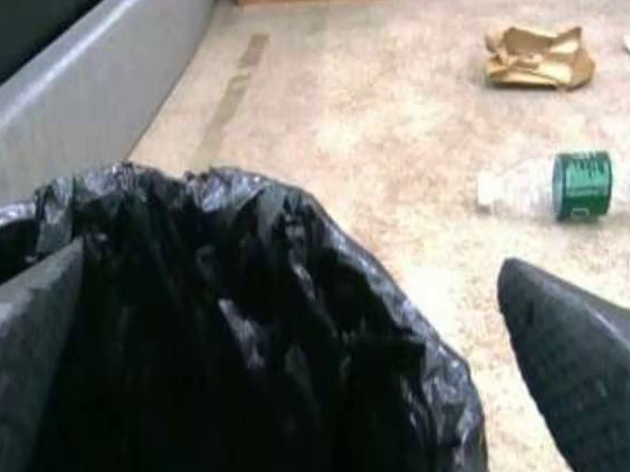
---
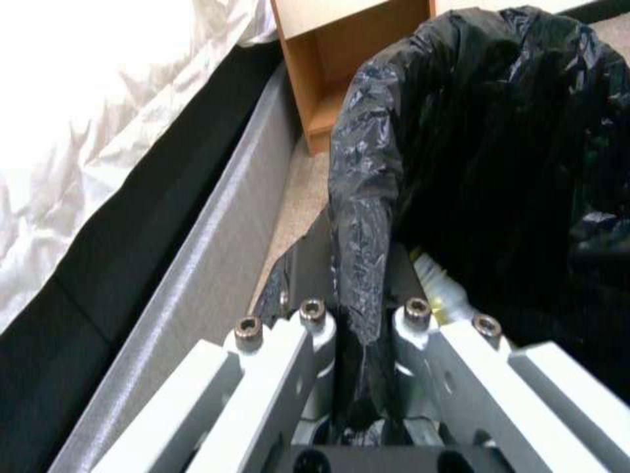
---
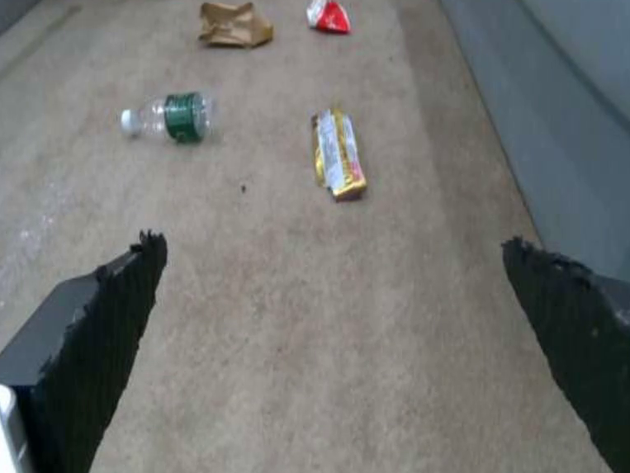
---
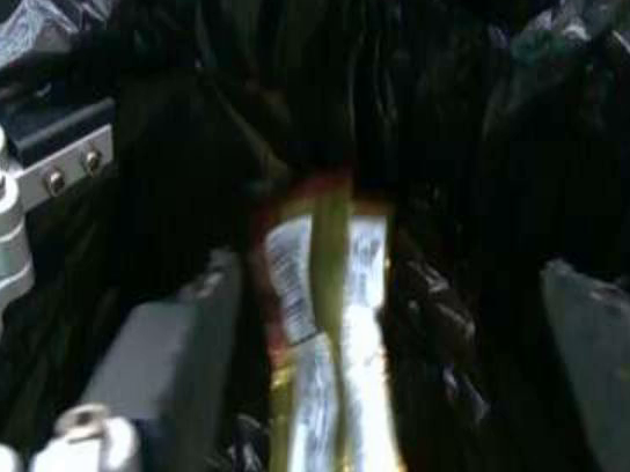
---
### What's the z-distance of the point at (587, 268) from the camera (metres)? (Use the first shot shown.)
The camera is 0.683 m from the point at (587, 268).

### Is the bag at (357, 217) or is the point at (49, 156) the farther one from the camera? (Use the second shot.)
the point at (49, 156)

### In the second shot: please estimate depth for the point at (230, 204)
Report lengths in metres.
About 0.656 m from the camera.

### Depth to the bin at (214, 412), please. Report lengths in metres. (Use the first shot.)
0.284 m from the camera.

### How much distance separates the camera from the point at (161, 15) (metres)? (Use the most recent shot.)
The camera is 0.171 m from the point at (161, 15).

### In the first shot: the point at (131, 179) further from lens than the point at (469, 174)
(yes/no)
no

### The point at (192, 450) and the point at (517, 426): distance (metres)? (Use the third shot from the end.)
Around 0.064 m, point to point.

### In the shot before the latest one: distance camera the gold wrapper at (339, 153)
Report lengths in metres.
The depth is 0.653 m.

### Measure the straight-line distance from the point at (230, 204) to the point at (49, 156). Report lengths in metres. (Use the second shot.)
approx 0.343 m

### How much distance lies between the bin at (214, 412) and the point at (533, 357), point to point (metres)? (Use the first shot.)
0.193 m or so.

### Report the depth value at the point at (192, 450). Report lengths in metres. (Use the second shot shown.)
I'd say 0.068 m.

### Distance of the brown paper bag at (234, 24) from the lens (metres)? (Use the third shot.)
Roughly 0.970 m from the viewpoint.

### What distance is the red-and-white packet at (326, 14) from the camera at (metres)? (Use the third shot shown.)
1.024 m or so.

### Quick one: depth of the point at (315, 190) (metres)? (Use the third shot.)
I'd estimate 0.637 m.

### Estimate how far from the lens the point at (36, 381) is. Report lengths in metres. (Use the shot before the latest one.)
The point at (36, 381) sits about 0.064 m away.

